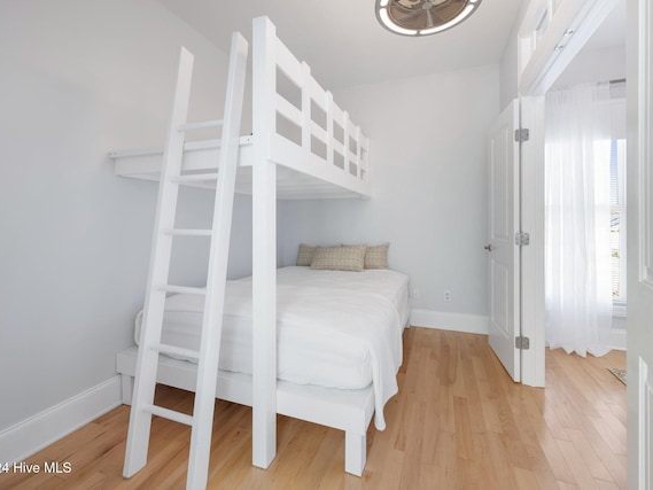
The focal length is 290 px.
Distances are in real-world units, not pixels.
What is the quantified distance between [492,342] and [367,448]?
1654 mm

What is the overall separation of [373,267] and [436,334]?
3.01 ft

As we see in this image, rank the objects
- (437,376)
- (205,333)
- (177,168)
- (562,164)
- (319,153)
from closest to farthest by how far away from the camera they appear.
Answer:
(205,333) < (177,168) < (437,376) < (562,164) < (319,153)

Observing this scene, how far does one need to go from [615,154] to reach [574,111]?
499 millimetres

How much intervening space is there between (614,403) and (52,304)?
3.22 m

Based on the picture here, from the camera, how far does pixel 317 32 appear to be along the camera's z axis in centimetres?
245

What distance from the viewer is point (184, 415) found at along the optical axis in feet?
4.04

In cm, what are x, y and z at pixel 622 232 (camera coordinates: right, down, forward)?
(250, -11, 242)

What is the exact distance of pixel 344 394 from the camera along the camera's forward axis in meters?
1.30

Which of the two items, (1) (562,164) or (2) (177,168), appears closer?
(2) (177,168)

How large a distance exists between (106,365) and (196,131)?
1.81 meters

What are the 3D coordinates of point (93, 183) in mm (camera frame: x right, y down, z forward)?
(-1318, -352, 1707)

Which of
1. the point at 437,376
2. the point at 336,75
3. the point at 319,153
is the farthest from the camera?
the point at 319,153

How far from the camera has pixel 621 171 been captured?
94.7 inches

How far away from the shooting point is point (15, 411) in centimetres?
142

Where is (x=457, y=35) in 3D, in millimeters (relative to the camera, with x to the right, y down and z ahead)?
(1102, -1764, 2446)

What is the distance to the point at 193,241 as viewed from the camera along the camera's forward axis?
2.36 meters

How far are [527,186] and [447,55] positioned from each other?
1617 millimetres

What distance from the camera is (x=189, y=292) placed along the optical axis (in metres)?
1.30

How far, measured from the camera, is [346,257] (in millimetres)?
3132

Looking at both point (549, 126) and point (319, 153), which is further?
point (319, 153)

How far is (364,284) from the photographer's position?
7.82ft
